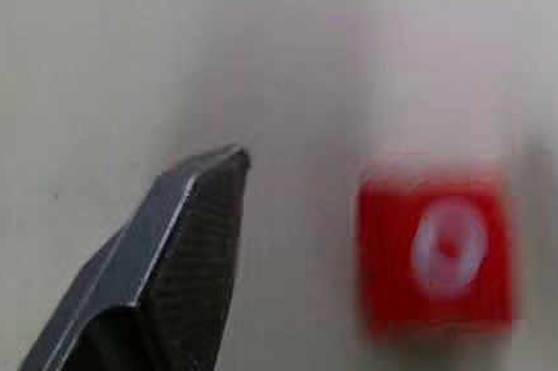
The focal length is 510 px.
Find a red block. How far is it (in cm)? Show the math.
Position in the image: (433, 233)
Endpoints: (359, 256), (509, 249)
Apparent size = sqrt((509 - 359)^2 + (256 - 249)^2) = 150 px
True size ≈ 2.8 cm
Distance = focal length * true size / apparent size = 510 * 2.8 / 150 = 9.5 cm
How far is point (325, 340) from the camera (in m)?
0.097
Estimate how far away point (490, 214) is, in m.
0.096
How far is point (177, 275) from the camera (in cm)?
6.5
